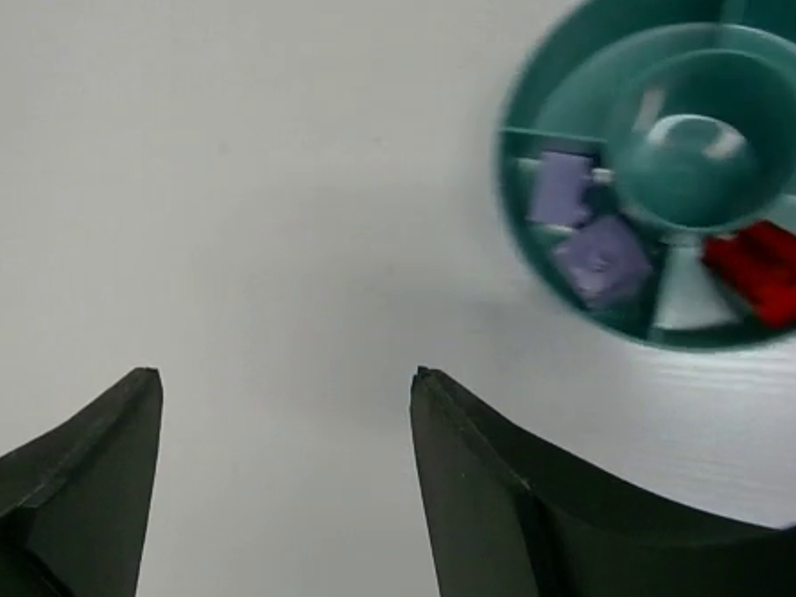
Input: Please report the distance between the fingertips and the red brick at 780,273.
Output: The gap is 218 millimeters.
